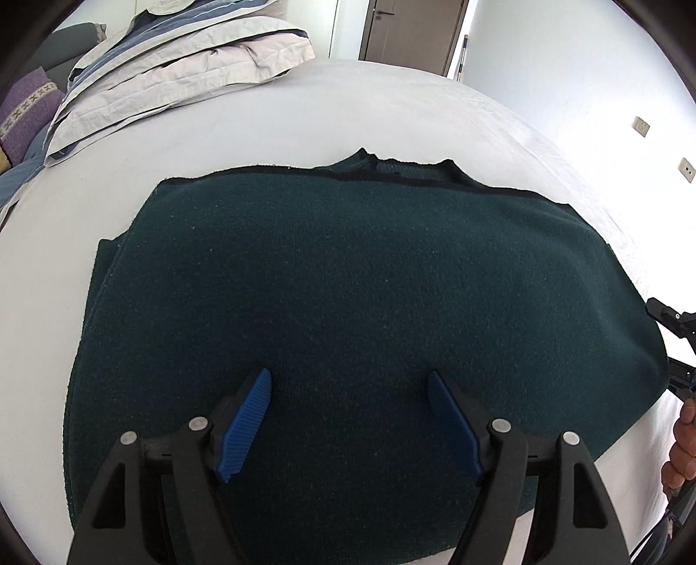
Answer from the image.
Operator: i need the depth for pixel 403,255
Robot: 14.6 cm
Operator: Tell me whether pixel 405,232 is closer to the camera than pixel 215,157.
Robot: yes
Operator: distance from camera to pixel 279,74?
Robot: 40.6 cm
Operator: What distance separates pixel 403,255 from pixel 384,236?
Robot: 1.8 cm
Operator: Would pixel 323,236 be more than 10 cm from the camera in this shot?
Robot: yes
